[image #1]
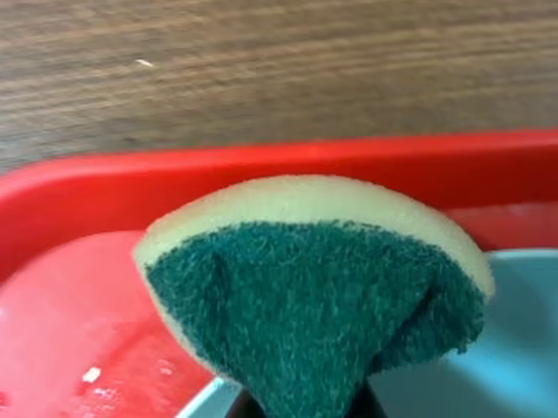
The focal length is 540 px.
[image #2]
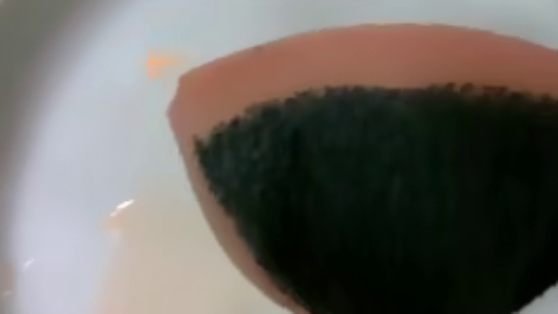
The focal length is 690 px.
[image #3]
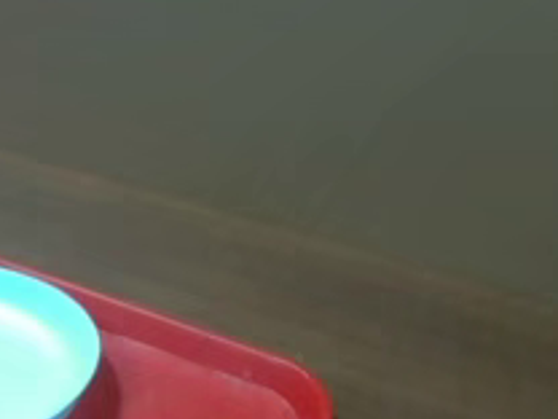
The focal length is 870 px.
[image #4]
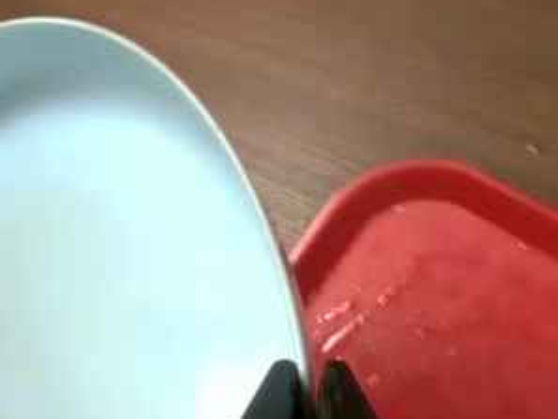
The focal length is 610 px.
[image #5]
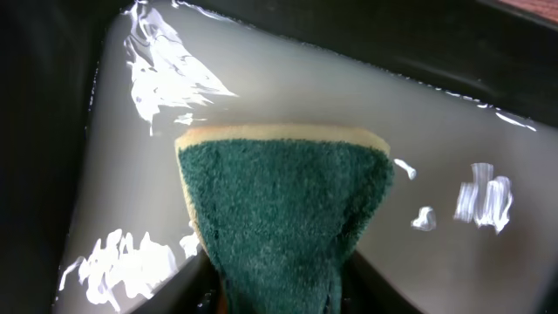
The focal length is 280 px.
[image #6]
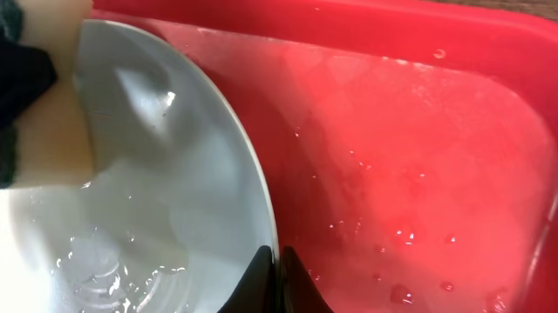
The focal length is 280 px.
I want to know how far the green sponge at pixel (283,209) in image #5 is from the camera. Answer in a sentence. The photo places the green sponge at pixel (283,209) in image #5 at a depth of 72 millimeters.
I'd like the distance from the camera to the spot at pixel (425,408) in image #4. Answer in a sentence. Along the camera's viewing axis, the spot at pixel (425,408) in image #4 is 242 millimeters out.
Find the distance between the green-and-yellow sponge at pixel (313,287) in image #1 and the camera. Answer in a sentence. The green-and-yellow sponge at pixel (313,287) in image #1 is at a depth of 75 millimeters.
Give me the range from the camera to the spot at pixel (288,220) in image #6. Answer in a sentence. Measured from the camera, the spot at pixel (288,220) in image #6 is 109 millimeters away.
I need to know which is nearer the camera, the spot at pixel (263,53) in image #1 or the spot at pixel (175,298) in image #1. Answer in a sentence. Of the spot at pixel (175,298) in image #1 and the spot at pixel (263,53) in image #1, the one nearer the lens is the spot at pixel (175,298) in image #1.
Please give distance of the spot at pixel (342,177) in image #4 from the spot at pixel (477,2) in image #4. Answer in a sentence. A straight line from the spot at pixel (342,177) in image #4 to the spot at pixel (477,2) in image #4 would be 121 millimeters long.
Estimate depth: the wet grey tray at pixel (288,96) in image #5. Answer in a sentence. The depth at the wet grey tray at pixel (288,96) in image #5 is 90 millimeters.
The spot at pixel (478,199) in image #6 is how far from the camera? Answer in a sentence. Relative to the camera, the spot at pixel (478,199) in image #6 sits at a depth of 94 millimeters.
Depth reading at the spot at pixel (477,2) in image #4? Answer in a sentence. In camera coordinates, the spot at pixel (477,2) in image #4 has a depth of 312 millimeters.
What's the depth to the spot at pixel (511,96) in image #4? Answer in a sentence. The distance from the camera to the spot at pixel (511,96) in image #4 is 284 millimeters.
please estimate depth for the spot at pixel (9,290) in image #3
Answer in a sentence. From where the picture was taken, the spot at pixel (9,290) in image #3 is about 497 millimeters away.
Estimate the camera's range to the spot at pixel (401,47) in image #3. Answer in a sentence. Looking through the camera, the spot at pixel (401,47) in image #3 is about 602 millimeters away.
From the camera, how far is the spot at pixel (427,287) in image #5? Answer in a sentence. The spot at pixel (427,287) in image #5 is at a depth of 104 millimeters.
